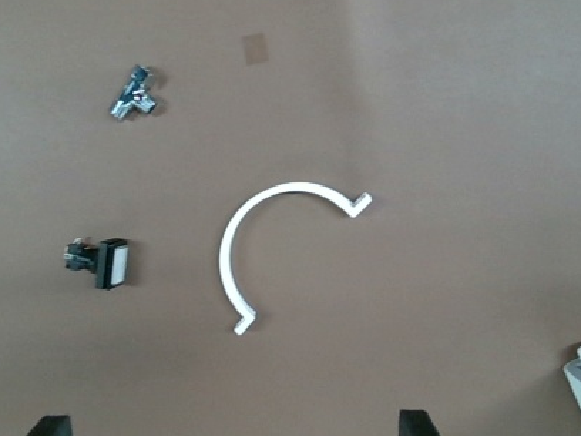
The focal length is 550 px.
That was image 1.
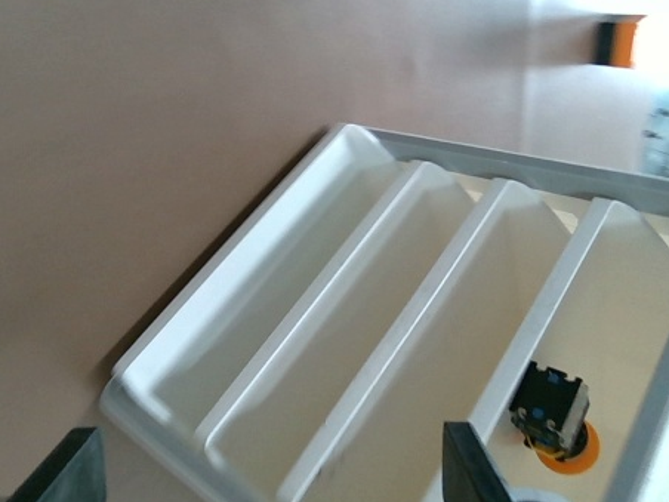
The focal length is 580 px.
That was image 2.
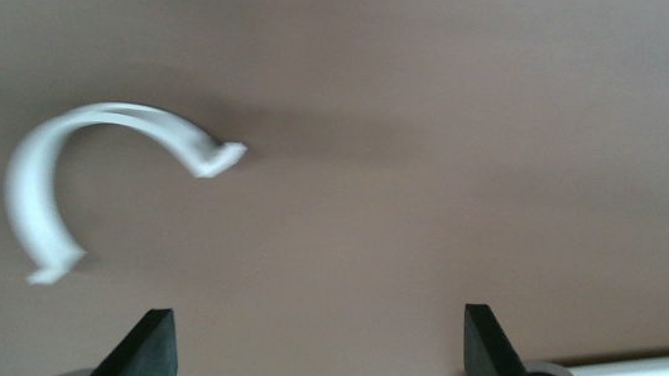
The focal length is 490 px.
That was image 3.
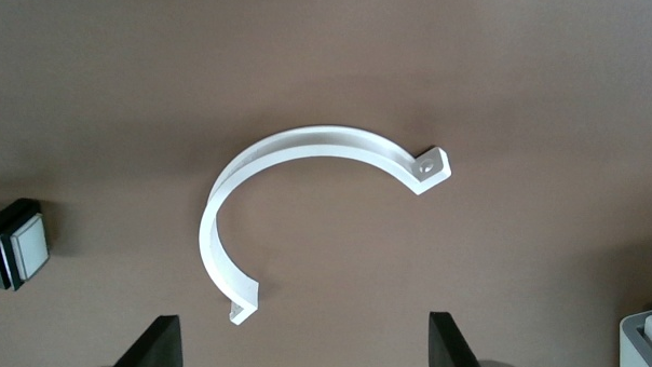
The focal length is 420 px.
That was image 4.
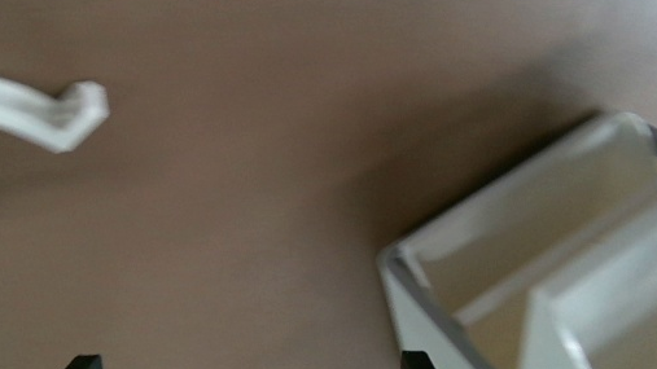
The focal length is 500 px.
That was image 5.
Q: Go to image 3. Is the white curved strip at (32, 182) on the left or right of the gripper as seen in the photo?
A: left
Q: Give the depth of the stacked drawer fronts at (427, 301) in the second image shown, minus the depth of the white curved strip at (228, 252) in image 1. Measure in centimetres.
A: -22.9cm
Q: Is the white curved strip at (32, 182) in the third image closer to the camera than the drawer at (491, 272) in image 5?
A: yep
